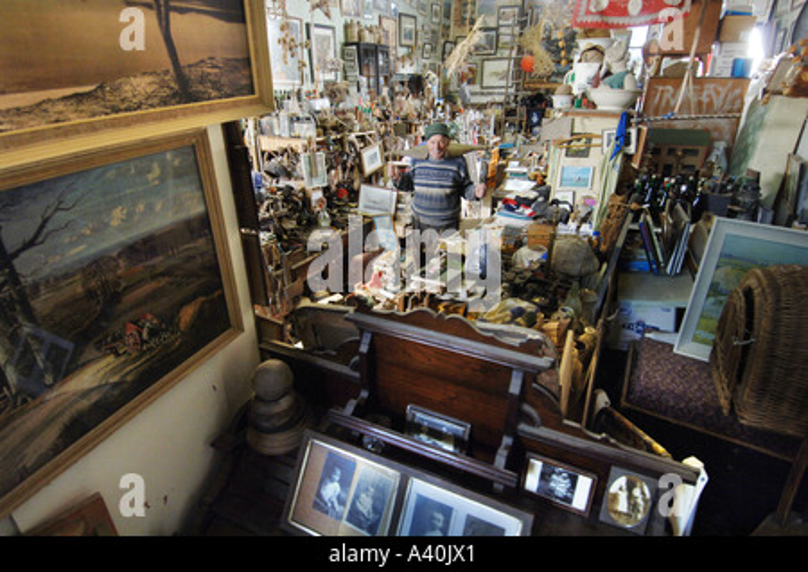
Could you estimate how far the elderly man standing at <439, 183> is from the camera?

4.25 meters

